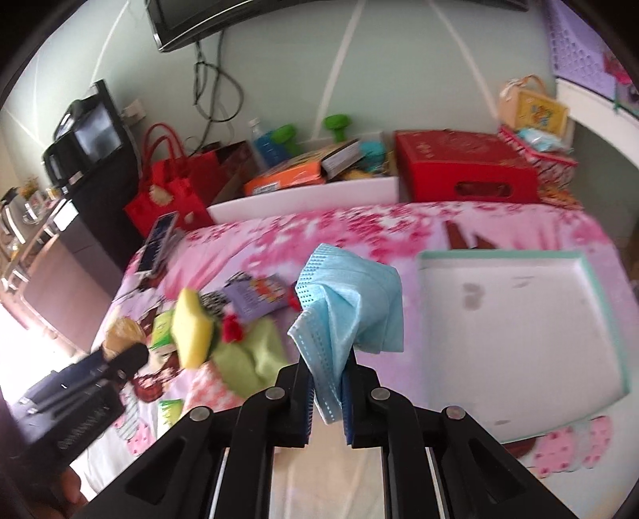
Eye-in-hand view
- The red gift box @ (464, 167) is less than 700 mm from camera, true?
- Yep.
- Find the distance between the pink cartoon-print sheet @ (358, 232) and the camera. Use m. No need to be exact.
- 0.39 m or so.
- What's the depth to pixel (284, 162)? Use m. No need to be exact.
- About 0.59 m.
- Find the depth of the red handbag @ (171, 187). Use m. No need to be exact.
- About 0.49 m from the camera.
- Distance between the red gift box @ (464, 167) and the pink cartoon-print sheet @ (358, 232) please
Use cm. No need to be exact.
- Roughly 29 cm in a straight line.
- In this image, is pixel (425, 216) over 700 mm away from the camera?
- Nope.
